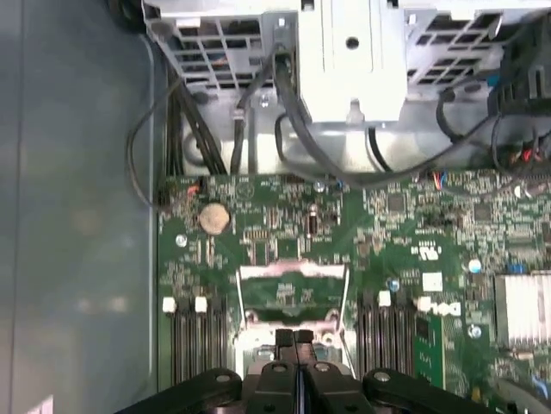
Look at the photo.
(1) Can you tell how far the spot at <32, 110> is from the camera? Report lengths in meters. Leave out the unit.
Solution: 0.119
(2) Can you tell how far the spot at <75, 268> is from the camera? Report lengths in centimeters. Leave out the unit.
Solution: 14.3
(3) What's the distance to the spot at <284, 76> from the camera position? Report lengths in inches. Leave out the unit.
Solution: 6.6
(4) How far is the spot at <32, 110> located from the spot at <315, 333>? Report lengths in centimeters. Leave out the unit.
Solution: 19.0
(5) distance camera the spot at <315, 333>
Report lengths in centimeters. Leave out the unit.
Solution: 22.1
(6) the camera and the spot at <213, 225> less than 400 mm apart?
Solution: yes
